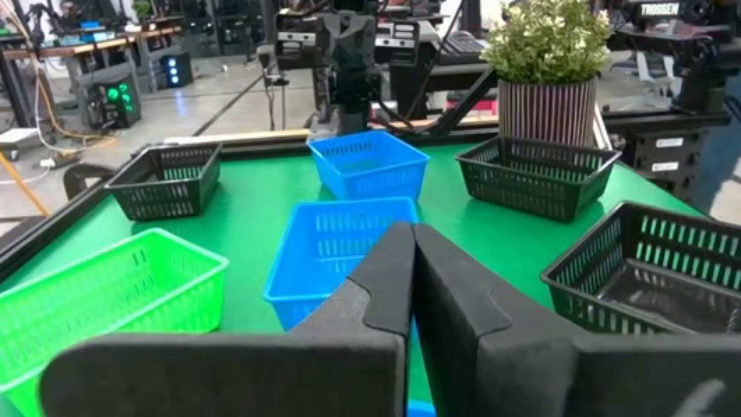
Tell me: right or left, which direction moves the gripper toward the black basket @ (537, 177)?

right

Image question: is the black basket @ (537, 177) up or down from the green basket @ (144, 286)?

up

Is the black basket @ (537, 177) positioned on the right or on the left of the green basket @ (144, 286), as seen in the image?

right

Moving the green basket @ (144, 286) toward the blue basket @ (332, 229): is that a move to the left or to the right in this view?

right

